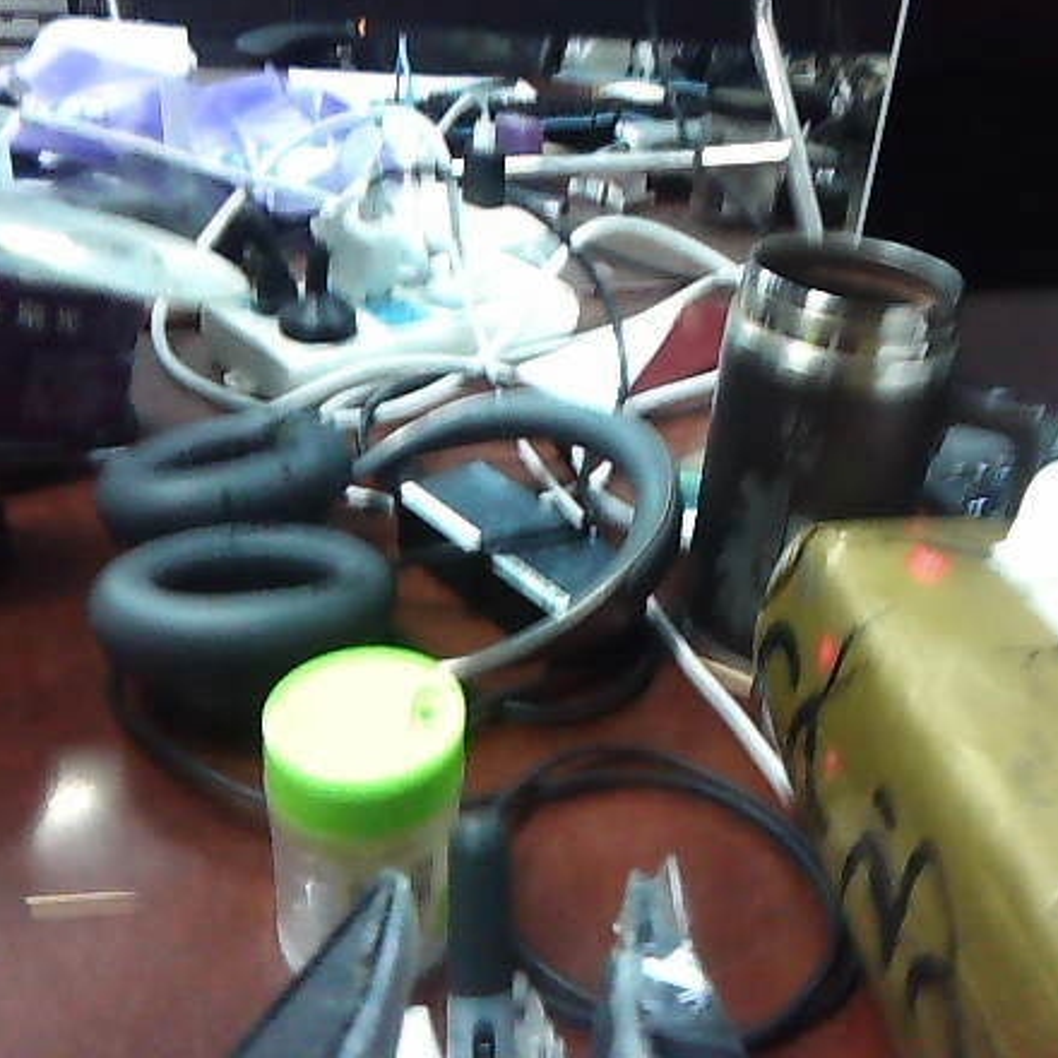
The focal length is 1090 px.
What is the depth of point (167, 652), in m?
0.350
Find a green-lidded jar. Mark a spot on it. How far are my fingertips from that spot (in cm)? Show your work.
Where the fingertips would meet: at (507, 903), depth ~ 9.6 cm
Green-lidded jar: at (369, 806), depth ~ 26.5 cm
Forward = object depth - fingertip depth = 26.5 - 9.6 = 16.9 cm
Right of the fingertips ~ -4.9 cm
Down from the fingertips ~ 4.2 cm
Distance = sqrt(forward**2 + right**2 + down**2) = sqrt(16.9**2 + (-4.9)**2 + 4.2**2) = 18.1 cm
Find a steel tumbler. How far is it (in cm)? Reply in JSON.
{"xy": [818, 446], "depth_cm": 37.6}
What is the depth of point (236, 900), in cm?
32.5
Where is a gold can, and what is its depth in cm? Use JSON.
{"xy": [1006, 797], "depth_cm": 26.4}
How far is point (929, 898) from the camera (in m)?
0.275
